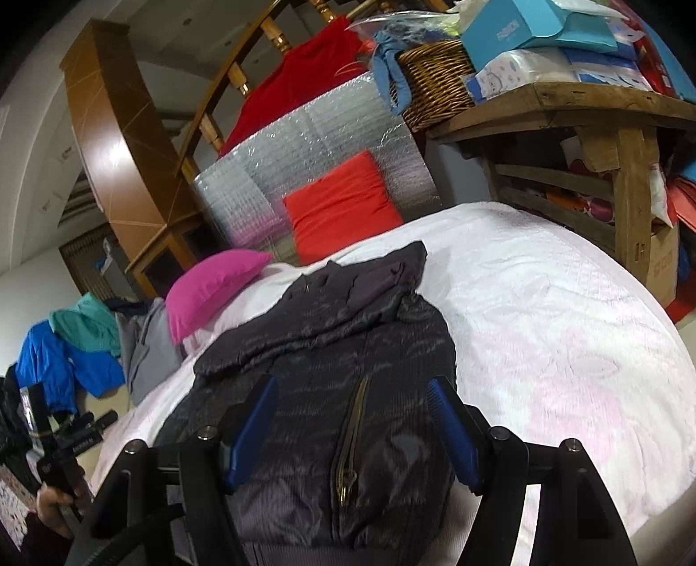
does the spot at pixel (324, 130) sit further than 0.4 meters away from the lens yes
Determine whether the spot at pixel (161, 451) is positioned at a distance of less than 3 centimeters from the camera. no
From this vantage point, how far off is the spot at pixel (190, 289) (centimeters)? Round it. 74 centimeters
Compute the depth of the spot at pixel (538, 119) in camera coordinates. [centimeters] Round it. 27 centimeters
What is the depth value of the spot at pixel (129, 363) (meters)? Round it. 0.73 meters
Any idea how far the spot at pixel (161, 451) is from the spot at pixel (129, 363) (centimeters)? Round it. 103 centimeters
